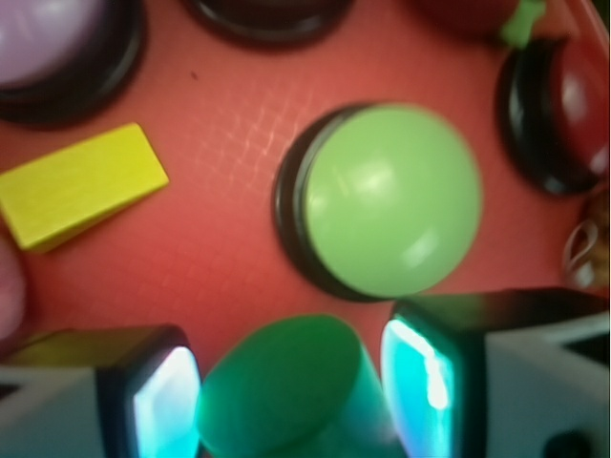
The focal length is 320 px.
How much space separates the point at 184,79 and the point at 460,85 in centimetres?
13.3

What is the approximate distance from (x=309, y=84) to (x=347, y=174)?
0.190ft

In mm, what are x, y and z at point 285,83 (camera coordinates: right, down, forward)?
(-2, -68, 140)

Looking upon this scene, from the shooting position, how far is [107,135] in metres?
0.12

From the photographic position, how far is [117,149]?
0.13 metres

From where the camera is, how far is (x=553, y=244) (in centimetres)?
16.8

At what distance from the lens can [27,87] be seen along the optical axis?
10.1 centimetres

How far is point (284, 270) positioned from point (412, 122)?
0.273 ft

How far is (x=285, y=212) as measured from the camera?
12.7cm

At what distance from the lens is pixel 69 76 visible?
10.7 cm

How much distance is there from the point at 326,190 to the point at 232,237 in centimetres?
5.4

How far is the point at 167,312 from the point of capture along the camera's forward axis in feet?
0.46

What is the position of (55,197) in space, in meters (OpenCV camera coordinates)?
(-0.090, -0.014, 0.116)

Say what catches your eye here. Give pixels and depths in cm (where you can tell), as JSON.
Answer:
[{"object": "green button", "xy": [390, 196], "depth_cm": 11.2}, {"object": "cylinder", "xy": [282, 386]}, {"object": "yellow wedge", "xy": [81, 182], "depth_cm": 12.0}]

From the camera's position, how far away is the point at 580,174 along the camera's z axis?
14.3 centimetres
